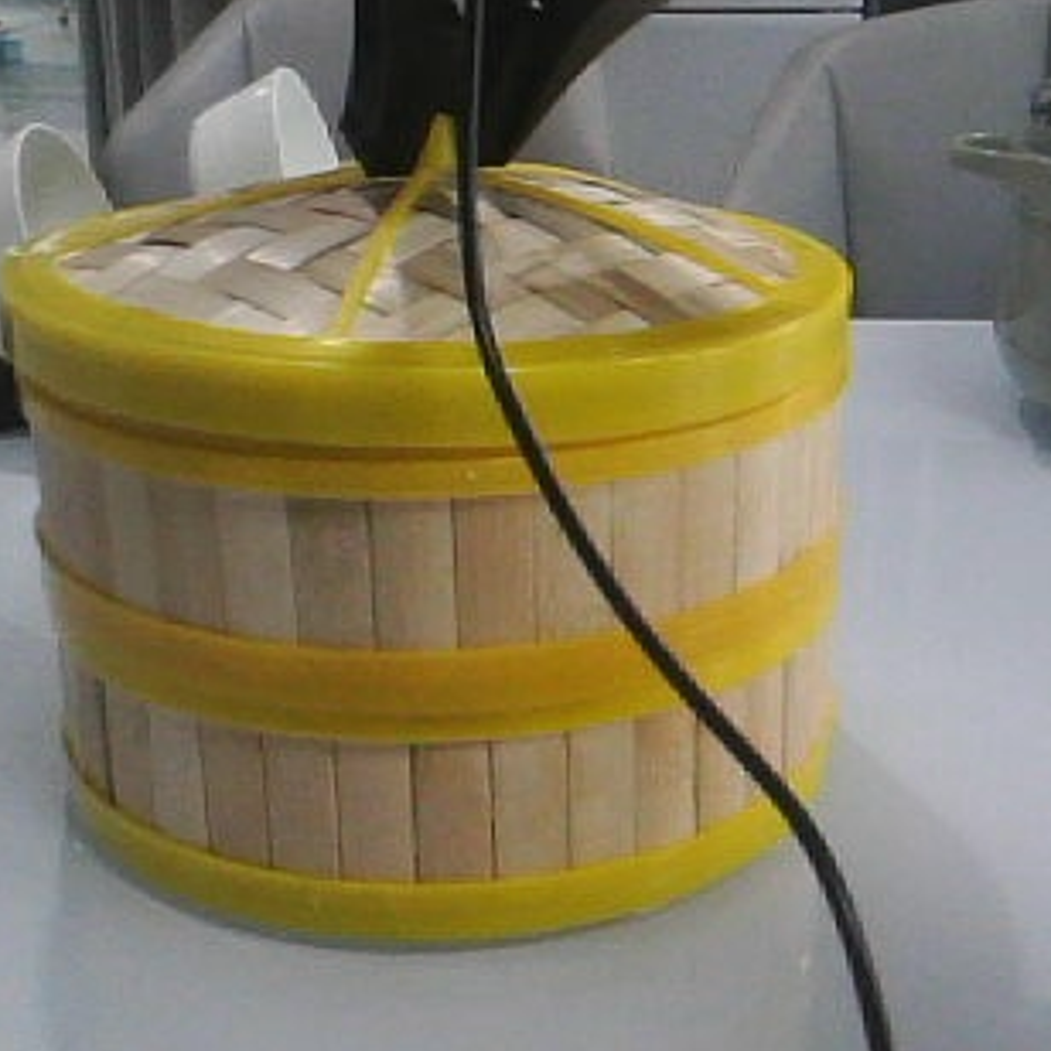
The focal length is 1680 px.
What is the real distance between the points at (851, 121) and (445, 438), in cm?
82.1
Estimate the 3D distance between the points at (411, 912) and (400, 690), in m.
0.057
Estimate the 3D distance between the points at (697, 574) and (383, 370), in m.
0.088
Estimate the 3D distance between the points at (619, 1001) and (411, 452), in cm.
13.5
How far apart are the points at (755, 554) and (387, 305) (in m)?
0.104
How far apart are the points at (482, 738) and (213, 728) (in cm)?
6.4
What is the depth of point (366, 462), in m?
0.355
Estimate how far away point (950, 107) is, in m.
1.094
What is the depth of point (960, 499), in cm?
68.9
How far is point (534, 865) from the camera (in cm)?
39.5
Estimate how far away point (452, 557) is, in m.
0.363
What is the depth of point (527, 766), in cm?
38.6
